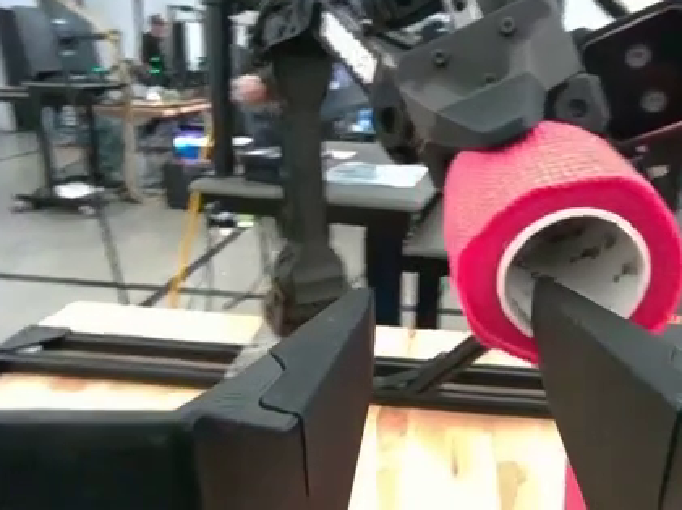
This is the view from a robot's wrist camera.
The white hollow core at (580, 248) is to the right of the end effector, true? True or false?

true

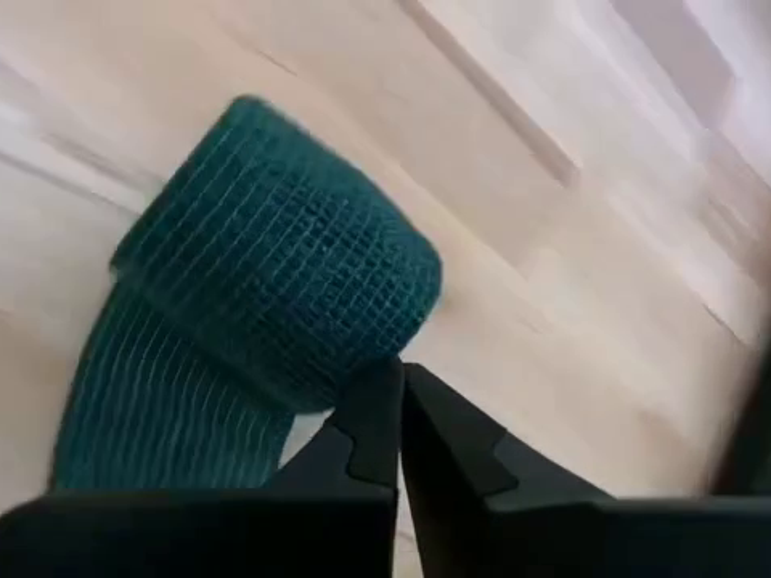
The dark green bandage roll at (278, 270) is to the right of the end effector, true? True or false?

false

